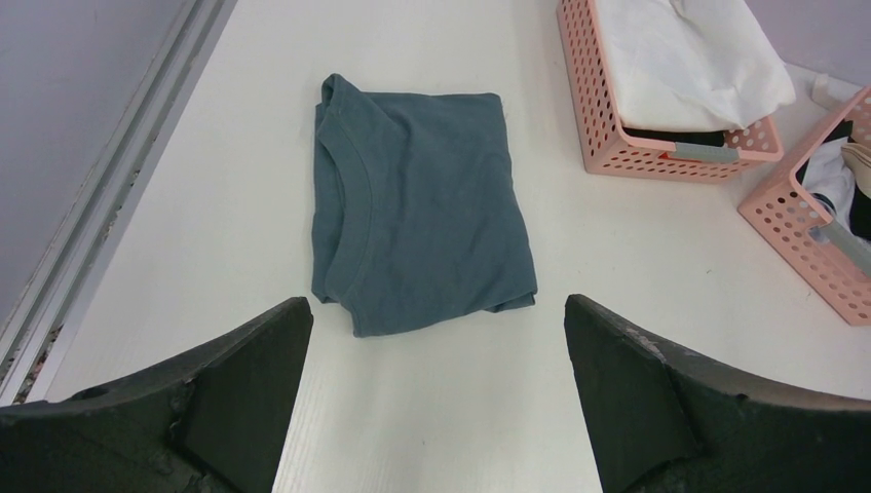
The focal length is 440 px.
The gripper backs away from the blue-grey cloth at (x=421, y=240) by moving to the right.
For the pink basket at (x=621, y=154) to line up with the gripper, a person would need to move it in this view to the left.
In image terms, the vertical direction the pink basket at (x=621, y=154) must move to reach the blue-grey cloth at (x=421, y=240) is down.
